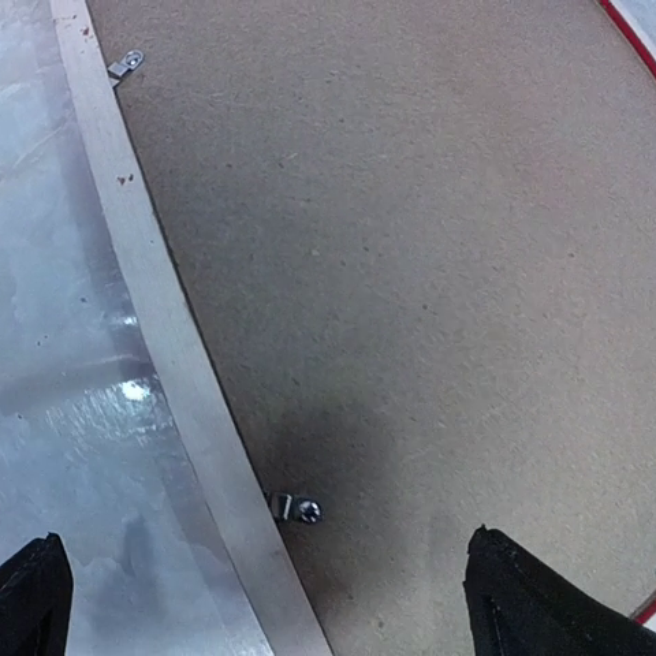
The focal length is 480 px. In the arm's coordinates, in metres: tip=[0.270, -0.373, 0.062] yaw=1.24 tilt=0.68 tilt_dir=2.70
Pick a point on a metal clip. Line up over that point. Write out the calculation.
Metal clip: at (119, 69)
Spot straight below the gripper: (253, 535)
Offset right in the picture ≈ -0.050 m
Offset up in the picture ≈ 0.165 m
Picture right, in the arm's axes = (cos(yaw), sin(yaw)) = (cos(1.24), sin(1.24)) = (0.325, 0.946)
Picture up, in the arm's axes = (-sin(yaw), cos(yaw)) = (-0.946, 0.325)
Move = offset right * picture right + offset up * picture up = -0.050 * (0.325, 0.946) + 0.165 * (-0.946, 0.325) = (-0.172, 0.006) m
Target = tip + move = (0.270, -0.373) + (-0.172, 0.006) = (0.098, -0.367) m
Distance to move = sqrt((-0.172)^2 + 0.006^2) = 0.172 m
Already lined up (within 0.02 m)? 0.172 >= 0.02, so no
